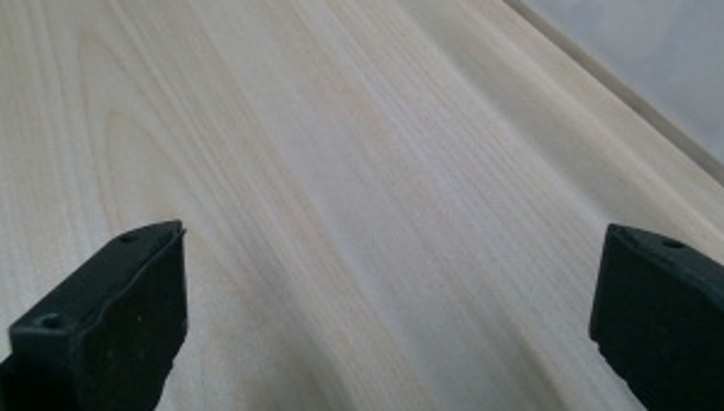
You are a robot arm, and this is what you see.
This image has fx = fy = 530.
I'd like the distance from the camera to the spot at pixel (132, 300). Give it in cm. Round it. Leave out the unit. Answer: 7
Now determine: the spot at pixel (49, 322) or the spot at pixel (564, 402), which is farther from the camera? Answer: spot at pixel (564, 402)
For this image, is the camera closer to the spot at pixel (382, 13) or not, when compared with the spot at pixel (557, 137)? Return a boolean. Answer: False
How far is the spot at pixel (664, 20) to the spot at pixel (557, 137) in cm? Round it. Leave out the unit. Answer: 4
